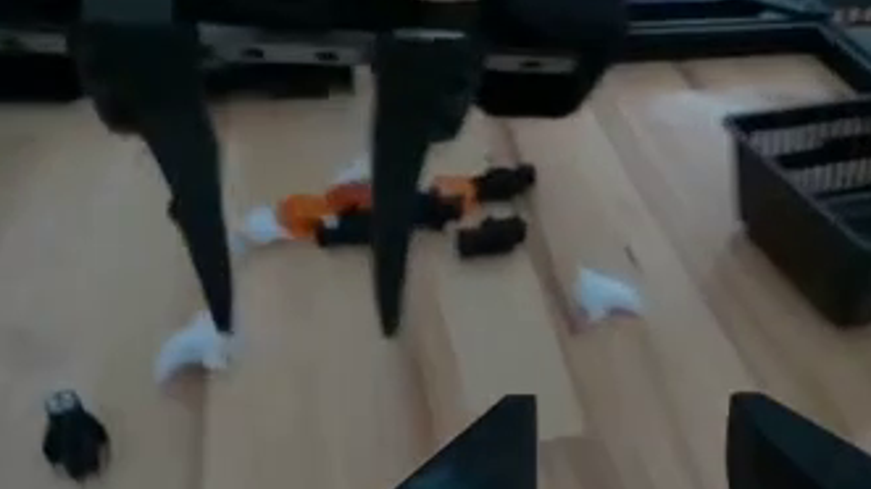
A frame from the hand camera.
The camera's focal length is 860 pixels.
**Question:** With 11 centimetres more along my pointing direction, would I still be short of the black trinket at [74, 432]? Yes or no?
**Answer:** Yes

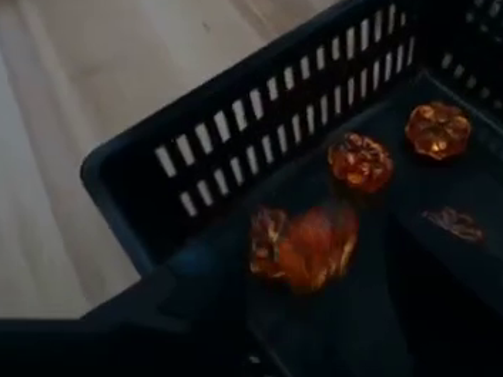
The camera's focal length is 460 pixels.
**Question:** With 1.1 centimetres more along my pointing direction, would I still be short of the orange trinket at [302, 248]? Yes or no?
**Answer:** Yes

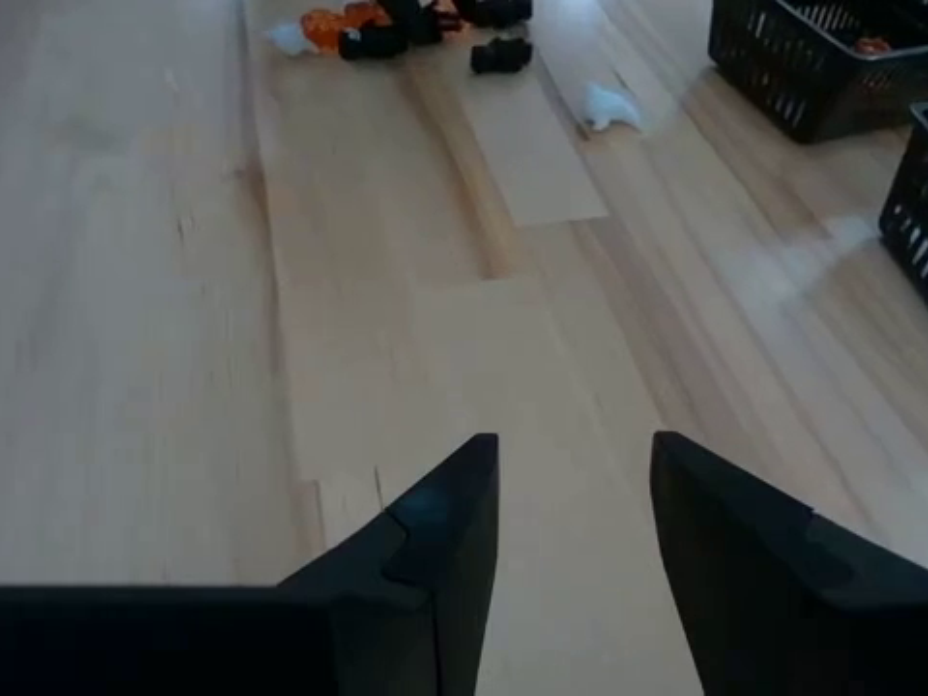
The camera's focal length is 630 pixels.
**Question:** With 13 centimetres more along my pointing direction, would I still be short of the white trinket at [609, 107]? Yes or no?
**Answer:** Yes

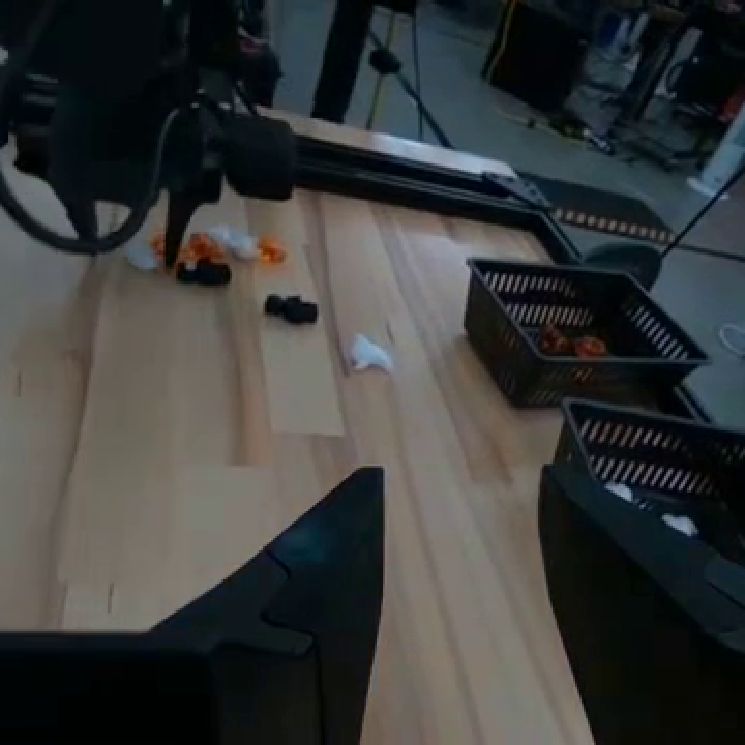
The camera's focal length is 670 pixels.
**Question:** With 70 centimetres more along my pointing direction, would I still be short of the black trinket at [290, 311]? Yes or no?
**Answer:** No

